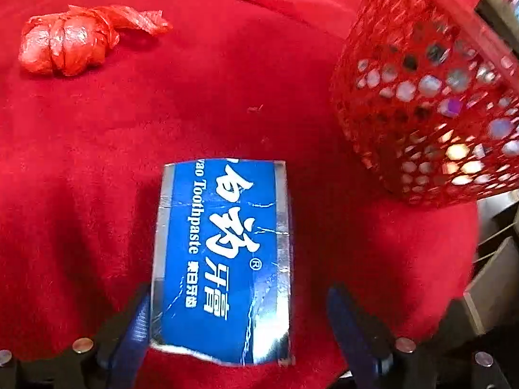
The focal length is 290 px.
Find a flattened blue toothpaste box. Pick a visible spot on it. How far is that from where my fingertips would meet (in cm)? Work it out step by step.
Where the fingertips would meet: pixel (241, 287), depth ≈ 13.1 cm
Flattened blue toothpaste box: pixel (226, 261), depth ≈ 11.1 cm
Forward = object depth - fingertip depth = 11.1 - 13.1 = -2.0 cm
Right of the fingertips ≈ -0.6 cm
Down from the fingertips ≈ -1.6 cm
Distance = √(forward² + right² + down²) = √((-2.0)² + (-0.6)² + (-1.6)²) = 2.6 cm
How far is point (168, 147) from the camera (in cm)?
16.8
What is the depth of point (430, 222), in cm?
19.7
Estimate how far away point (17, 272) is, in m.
0.112
